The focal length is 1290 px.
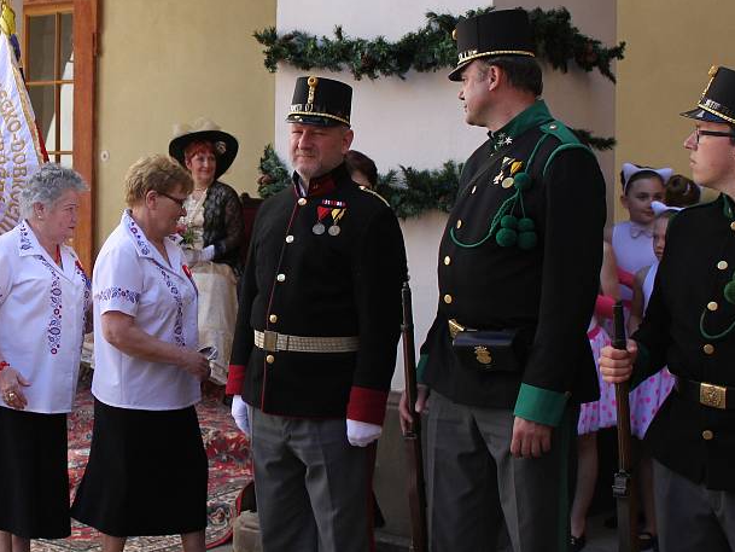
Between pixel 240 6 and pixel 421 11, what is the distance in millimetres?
5626

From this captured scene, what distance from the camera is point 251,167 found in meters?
10.3

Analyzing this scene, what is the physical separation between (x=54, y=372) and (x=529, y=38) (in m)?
2.24

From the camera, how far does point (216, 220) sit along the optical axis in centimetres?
819

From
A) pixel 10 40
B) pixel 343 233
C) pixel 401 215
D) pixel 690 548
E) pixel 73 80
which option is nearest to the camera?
pixel 690 548

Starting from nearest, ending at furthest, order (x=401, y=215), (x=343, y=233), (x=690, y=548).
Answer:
(x=690, y=548), (x=343, y=233), (x=401, y=215)

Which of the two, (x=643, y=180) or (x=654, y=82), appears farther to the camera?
(x=654, y=82)

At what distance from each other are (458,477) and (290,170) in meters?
2.22

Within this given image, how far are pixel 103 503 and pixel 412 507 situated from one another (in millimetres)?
1333

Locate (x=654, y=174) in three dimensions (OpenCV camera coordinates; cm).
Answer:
(125, -44, 566)

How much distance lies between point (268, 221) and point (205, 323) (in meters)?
4.31

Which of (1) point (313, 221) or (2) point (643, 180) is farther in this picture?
(2) point (643, 180)

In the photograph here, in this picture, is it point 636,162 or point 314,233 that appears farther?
point 636,162

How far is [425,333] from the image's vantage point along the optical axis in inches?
210

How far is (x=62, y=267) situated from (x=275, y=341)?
4.31 feet

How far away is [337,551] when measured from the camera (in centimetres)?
391

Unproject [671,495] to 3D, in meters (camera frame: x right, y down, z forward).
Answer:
(0.75, 0.54, 3.17)

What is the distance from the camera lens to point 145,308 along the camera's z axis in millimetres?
4519

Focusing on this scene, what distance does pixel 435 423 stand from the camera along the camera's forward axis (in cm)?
366

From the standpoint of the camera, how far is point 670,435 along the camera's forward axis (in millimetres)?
3193

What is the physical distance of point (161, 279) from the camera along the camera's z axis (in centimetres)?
456

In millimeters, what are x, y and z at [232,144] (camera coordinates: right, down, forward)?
(-857, -834, 8173)

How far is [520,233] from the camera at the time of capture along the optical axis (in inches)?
135
